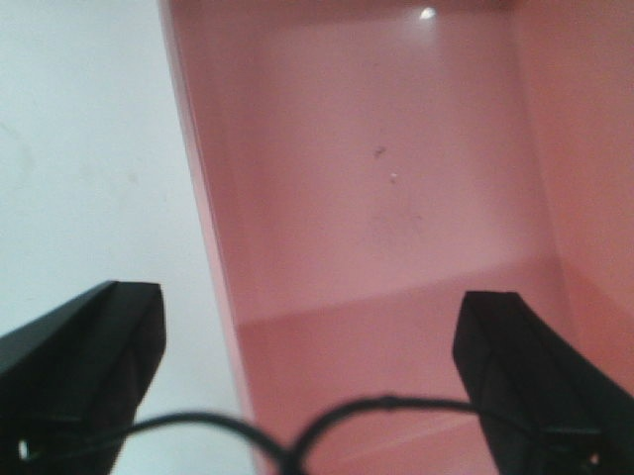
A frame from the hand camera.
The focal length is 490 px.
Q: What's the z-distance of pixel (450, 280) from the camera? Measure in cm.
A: 32
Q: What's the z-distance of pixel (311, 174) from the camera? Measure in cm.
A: 31
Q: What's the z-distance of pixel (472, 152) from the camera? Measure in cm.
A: 33
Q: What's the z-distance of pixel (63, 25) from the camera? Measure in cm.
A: 27
